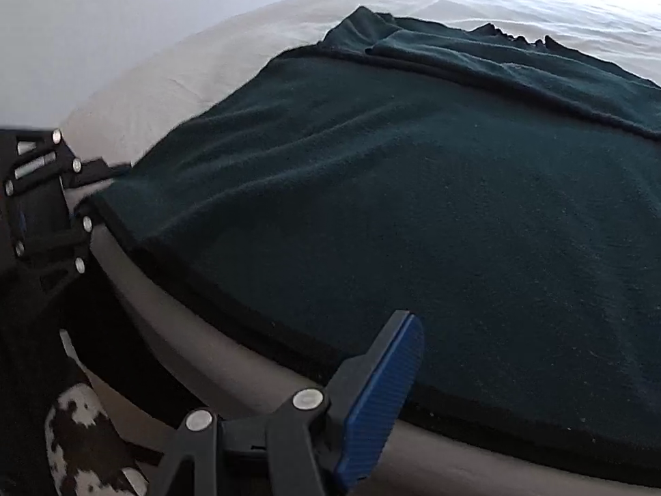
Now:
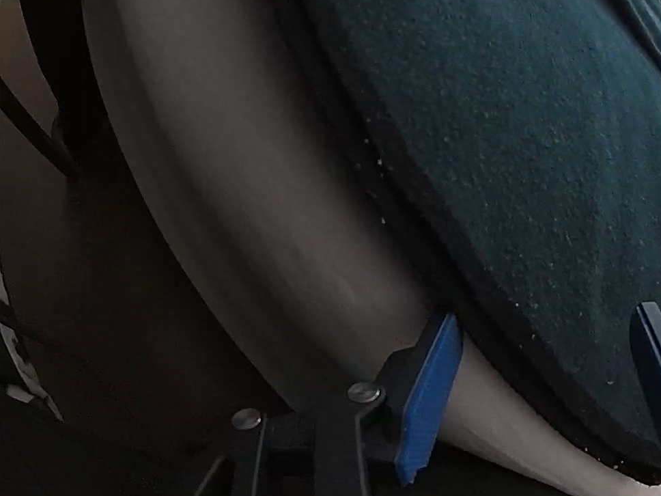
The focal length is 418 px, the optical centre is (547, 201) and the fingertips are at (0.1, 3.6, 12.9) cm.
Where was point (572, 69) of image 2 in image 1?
[531, 214]
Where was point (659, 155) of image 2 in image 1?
[646, 213]
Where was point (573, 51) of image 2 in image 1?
[524, 197]
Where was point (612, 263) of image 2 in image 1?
[640, 345]
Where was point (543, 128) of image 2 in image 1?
[530, 288]
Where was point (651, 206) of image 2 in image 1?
[657, 267]
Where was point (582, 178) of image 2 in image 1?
[581, 299]
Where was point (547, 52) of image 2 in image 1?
[502, 219]
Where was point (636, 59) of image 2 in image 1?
[586, 142]
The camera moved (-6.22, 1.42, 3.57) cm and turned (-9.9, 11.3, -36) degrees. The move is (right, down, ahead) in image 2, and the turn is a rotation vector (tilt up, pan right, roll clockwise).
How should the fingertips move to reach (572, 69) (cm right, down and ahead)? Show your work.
In image 1: (531, 214)
Lens distortion: small
Corrected for the turn = (531, 214) rotated by (9.9, -11.3, 36) degrees = (469, 107)
Parallax in x = 469 − 572 = -103 px
Pixels from centre = 469 − 547 = -78 px
Depth = (focal length × move right − pixels from centre × move ahead) ÷ parallax = (418 × (-6.22) − (-78) × 3.57) ÷ (-103) = (-2599.96 − (-278.46)) ÷ (-103) = -2321.5 ÷ (-103) = 22.5 cm
Right of the camera ≈ 1.4 cm
Down from the camera ≈ -7.4 cm
Offset = (right, down, depth) − fingertips = (1.4, -7.4, 22.5) − (0.1, 3.6, 12.9) = (1.3, -11.0, 9.6) cm
Is that point where the fingertips would close? no
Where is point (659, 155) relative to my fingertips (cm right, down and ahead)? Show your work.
In image 1: (646, 213)
Lens distortion: small
Corrected for the turn = (646, 213) rotated by (9.9, -11.3, 36) degrees = (563, 175)
Parallax in x = 563 − 659 = -96 px
Pixels from centre = 563 − 547 = 16 px
Depth = (focal length × move right − pixels from centre × move ahead) ÷ parallax = (418 × (-6.22) − 16 × 3.57) ÷ (-96) = (-2599.96 − 57.12) ÷ (-96) = -2657.08 ÷ (-96) = 27.7 cm
Right of the camera ≈ 7.7 cm
Down from the camera ≈ -3.2 cm
Offset = (right, down, depth) − fingertips = (7.7, -3.2, 27.7) − (0.1, 3.6, 12.9) = (7.6, -6.8, 14.8) cm
Is that point where the fingertips would close? no
